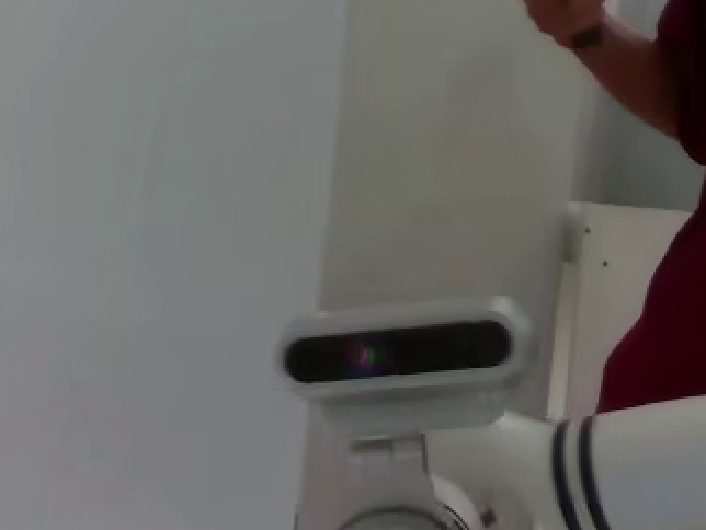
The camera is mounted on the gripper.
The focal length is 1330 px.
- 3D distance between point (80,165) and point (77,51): 71 millimetres
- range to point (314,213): 836 millimetres
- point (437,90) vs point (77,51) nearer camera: point (77,51)
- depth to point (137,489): 841 millimetres
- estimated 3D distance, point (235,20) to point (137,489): 300 millimetres
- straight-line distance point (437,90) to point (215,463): 1096 millimetres
